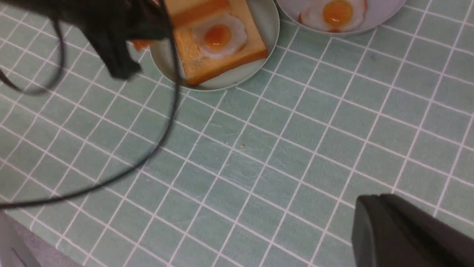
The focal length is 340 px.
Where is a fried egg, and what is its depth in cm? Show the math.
Pixel: (218, 35)
Edge pixels: (197, 45), (245, 28)
Apparent size = √((245 - 197)² + (45 - 28)²) = 51 px
Actual size ≈ 6.9 cm
Depth = focal length · actual size / apparent size = 340 · 6.9 / 51 = 46.0 cm
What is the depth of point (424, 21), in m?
0.448
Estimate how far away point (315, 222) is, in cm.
39.0
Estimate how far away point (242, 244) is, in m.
0.395
